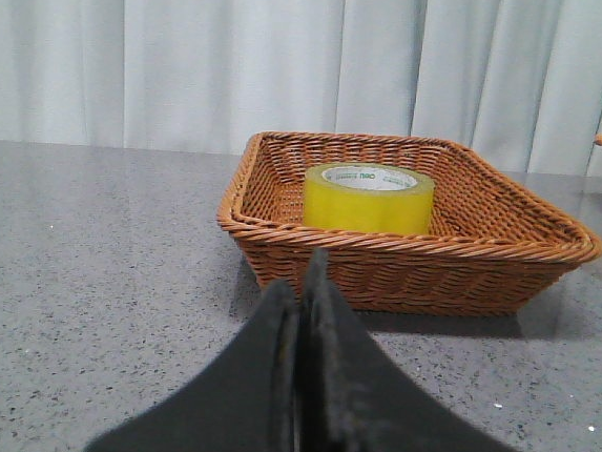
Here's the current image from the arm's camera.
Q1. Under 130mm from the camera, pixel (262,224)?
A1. no

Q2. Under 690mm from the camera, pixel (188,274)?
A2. yes

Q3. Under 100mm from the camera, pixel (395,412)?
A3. yes

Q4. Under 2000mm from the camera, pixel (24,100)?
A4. yes

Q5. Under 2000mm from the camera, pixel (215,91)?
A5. yes

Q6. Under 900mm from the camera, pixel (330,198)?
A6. yes

